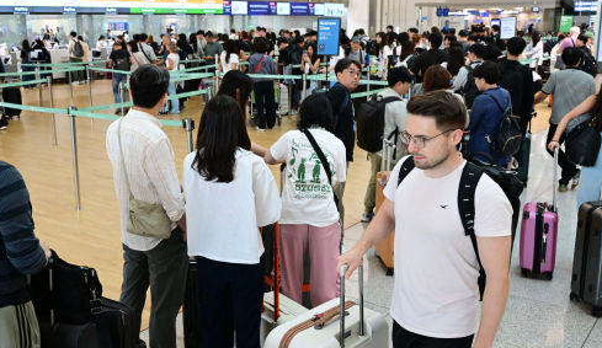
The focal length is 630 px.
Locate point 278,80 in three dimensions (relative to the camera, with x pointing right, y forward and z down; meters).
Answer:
(-0.45, 12.65, -1.89)

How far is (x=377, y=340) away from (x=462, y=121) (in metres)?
0.85

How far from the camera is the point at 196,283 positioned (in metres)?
3.24

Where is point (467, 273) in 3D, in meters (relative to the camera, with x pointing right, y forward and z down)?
(0.54, 2.04, 0.32)

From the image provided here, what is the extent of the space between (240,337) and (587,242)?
2.46 m

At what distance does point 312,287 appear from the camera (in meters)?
3.48

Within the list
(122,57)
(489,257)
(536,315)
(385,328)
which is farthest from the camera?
(122,57)

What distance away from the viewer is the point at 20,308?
2.26 m

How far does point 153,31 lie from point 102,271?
18.1 metres

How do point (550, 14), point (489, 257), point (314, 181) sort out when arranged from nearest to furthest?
1. point (489, 257)
2. point (314, 181)
3. point (550, 14)

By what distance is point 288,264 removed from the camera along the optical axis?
3429mm

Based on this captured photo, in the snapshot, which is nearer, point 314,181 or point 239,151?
point 239,151

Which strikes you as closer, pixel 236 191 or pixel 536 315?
pixel 236 191

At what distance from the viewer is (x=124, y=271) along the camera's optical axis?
10.3ft

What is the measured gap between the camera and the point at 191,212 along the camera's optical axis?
2.75m

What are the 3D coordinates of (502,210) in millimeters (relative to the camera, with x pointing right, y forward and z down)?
(614, 1930, 113)

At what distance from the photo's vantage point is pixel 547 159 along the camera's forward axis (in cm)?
885

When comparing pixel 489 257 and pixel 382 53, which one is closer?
pixel 489 257

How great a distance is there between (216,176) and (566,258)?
360 cm

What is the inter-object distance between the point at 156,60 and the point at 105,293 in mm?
9155

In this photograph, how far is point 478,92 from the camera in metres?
6.49

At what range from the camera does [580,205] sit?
14.0 ft

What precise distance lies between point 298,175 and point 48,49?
17590 millimetres
